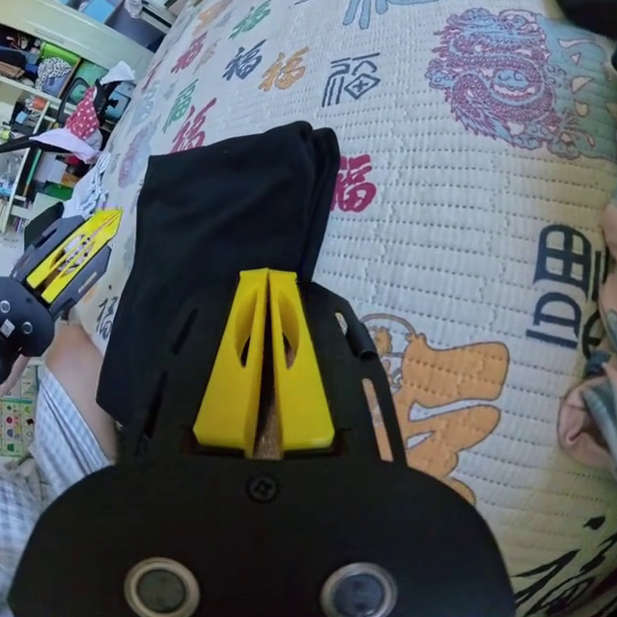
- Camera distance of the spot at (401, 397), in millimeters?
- 151 mm.
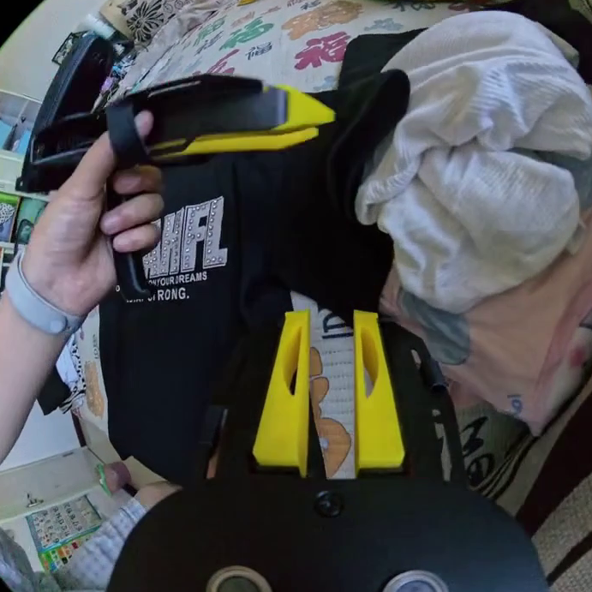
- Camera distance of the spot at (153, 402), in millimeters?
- 321 mm.
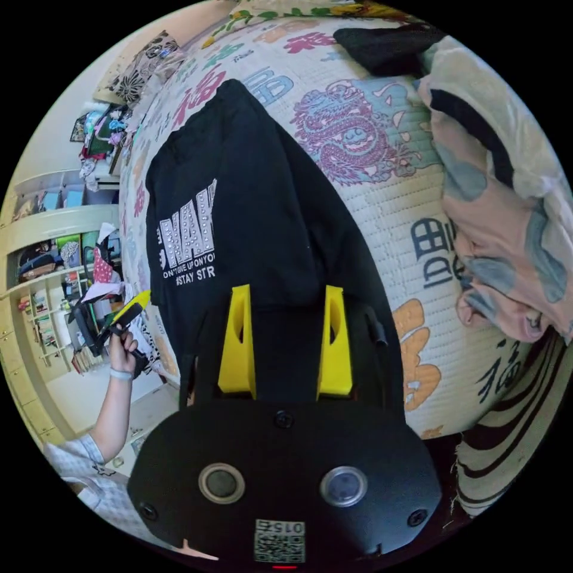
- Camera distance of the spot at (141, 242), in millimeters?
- 378 mm.
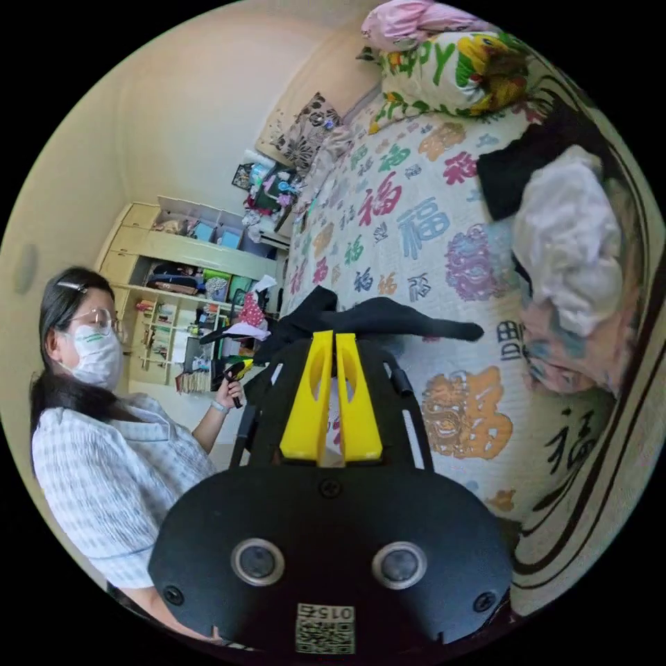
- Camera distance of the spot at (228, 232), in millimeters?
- 2326 mm.
